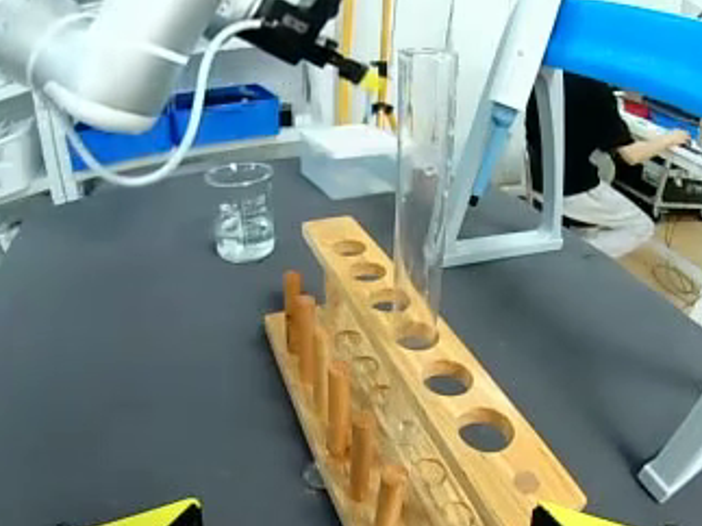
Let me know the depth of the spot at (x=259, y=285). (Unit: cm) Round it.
40 cm.

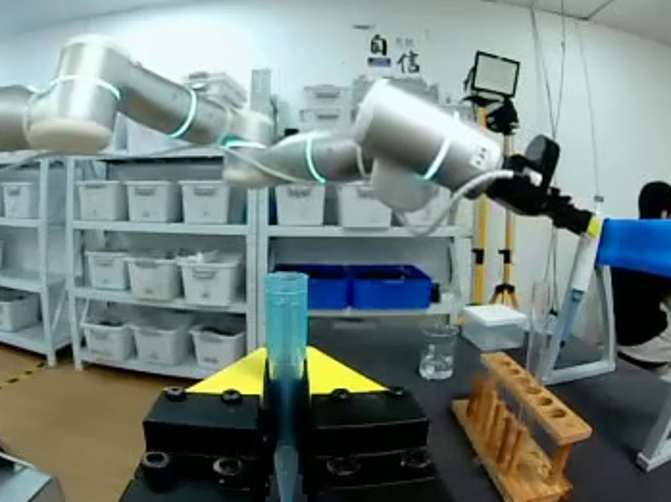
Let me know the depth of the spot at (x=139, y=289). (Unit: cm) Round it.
206 cm.

